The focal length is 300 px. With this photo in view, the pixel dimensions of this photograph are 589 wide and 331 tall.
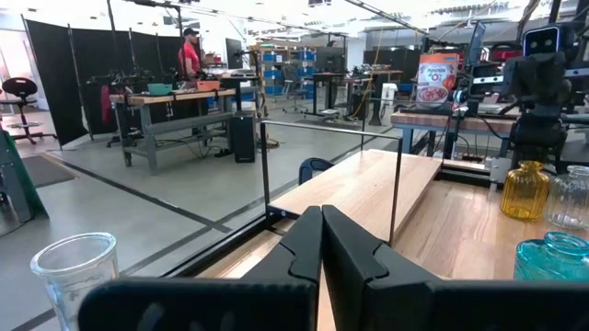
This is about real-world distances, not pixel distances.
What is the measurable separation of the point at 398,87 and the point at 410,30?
882mm

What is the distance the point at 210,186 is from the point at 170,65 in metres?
2.365

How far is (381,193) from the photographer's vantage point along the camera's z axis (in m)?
0.529

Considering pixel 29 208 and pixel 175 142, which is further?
pixel 175 142

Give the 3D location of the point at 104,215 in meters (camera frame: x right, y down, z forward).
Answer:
(-1.552, 0.383, 2.387)

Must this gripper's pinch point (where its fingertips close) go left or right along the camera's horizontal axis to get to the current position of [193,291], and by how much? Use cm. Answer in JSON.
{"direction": "left", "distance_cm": 2.2}

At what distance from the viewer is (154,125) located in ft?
10.596

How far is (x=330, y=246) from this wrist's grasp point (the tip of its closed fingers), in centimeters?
2.7

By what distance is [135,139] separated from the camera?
3.653 metres

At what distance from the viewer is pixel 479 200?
0.595 m

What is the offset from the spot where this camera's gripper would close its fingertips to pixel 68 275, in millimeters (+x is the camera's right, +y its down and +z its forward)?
(-149, 46, 69)

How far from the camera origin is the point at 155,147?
3569mm

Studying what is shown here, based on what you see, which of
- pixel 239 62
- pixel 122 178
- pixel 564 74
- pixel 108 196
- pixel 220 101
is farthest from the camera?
pixel 239 62

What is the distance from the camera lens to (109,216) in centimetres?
237.1

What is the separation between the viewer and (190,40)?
4.055m

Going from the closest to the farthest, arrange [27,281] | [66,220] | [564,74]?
1. [564,74]
2. [27,281]
3. [66,220]

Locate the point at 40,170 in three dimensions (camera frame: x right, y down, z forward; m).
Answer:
(-2.916, 0.027, 3.349)

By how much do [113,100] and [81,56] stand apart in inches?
54.26

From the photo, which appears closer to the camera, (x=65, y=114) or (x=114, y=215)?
(x=114, y=215)

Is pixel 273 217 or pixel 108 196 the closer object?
pixel 273 217

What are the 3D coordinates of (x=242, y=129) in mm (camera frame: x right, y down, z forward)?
(-676, -490, 3740)

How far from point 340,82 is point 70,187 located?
13.548 feet

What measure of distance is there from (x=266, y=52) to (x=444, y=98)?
4.038 m

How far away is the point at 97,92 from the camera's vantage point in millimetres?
4271

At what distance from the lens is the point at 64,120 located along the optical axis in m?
4.119

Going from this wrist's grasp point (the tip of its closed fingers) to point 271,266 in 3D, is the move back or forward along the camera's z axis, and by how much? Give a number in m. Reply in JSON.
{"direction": "back", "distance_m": 0.047}

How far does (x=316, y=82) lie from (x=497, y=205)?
15.967 feet
